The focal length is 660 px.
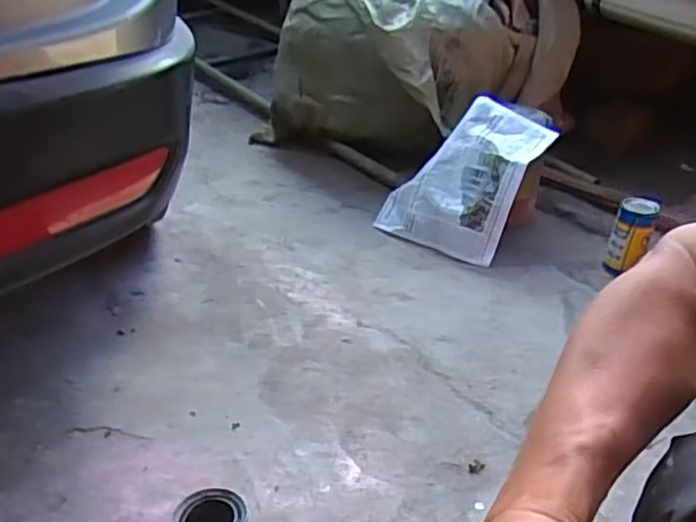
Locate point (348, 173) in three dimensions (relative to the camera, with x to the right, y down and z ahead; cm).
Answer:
(0.6, -18.9, 160.0)

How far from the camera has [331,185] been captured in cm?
158.6

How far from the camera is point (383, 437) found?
87.4 centimetres

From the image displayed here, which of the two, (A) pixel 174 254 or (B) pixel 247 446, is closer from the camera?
(B) pixel 247 446

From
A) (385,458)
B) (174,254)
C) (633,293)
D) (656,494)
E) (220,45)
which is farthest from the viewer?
(220,45)

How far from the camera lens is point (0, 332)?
103.7cm

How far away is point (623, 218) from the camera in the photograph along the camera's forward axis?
1218 millimetres

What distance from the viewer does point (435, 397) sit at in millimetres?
945

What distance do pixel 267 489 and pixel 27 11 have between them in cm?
55.5

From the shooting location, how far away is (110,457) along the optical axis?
2.768 feet

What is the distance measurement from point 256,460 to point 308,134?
103.8cm

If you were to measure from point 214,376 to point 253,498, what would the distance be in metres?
0.246

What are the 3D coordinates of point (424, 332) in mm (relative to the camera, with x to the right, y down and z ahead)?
(130, 124, 1093)

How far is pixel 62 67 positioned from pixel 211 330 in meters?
0.608

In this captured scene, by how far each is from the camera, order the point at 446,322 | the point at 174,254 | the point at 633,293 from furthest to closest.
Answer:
1. the point at 174,254
2. the point at 446,322
3. the point at 633,293

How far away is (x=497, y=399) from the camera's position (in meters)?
0.939

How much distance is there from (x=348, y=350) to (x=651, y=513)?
0.755 m

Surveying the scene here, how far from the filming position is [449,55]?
4.934ft

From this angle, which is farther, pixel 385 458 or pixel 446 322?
pixel 446 322

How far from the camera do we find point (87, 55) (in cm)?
55.7

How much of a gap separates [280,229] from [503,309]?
49.6 centimetres

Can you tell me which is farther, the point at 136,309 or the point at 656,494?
the point at 136,309

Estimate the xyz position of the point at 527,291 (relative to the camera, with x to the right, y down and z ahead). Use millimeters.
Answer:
(330, 61, 1195)
